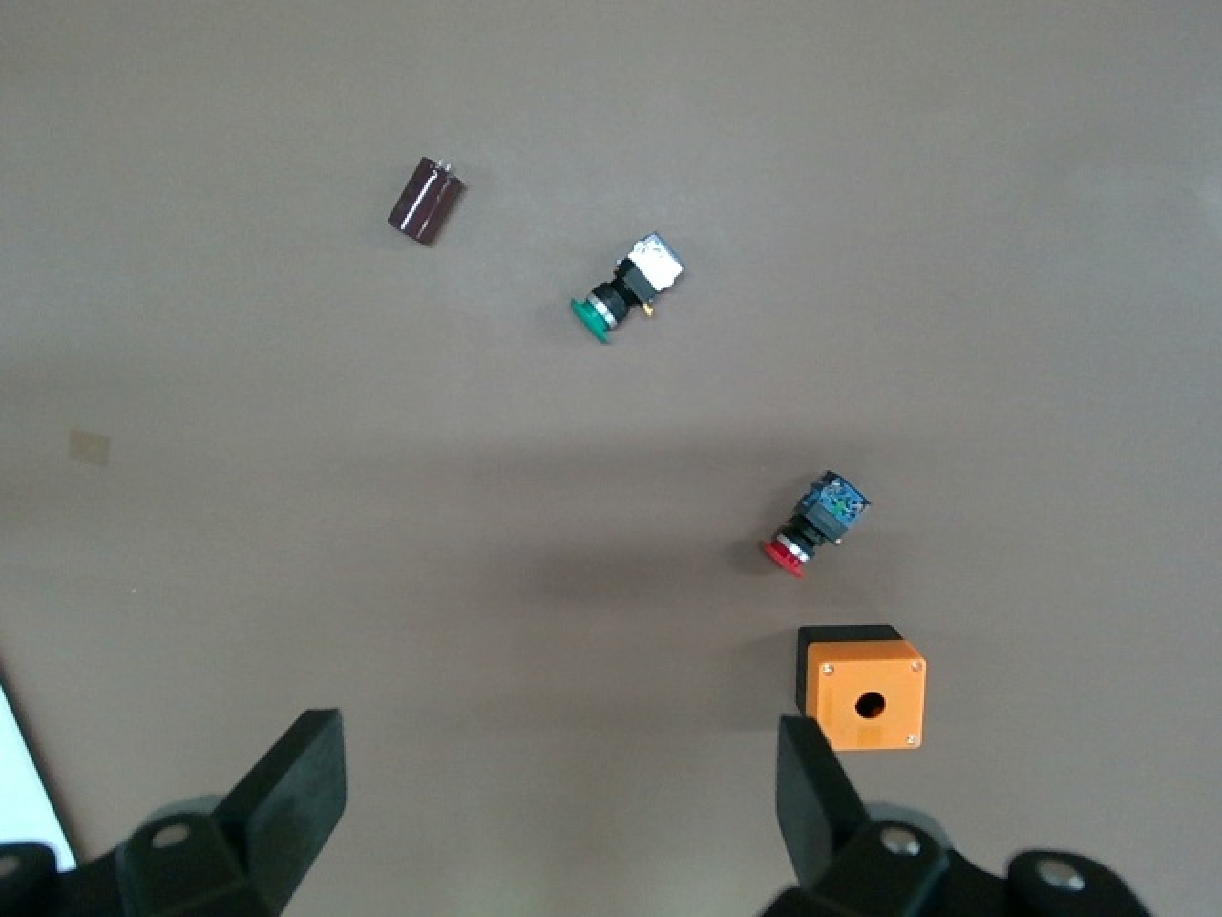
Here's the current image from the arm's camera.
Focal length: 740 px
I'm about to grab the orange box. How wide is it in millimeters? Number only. 89
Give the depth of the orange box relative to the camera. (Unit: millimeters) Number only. 528
